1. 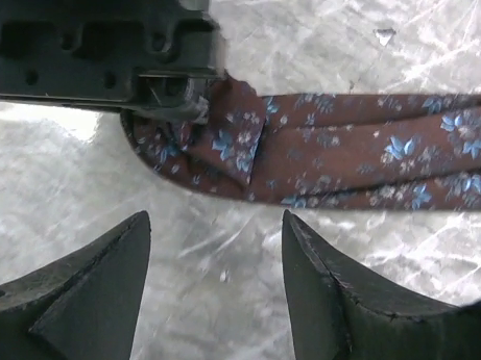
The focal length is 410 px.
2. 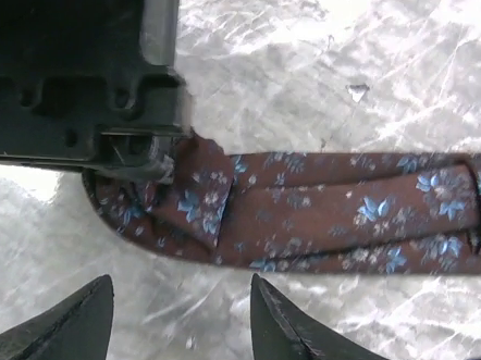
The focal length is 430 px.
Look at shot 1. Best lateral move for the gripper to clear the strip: left.
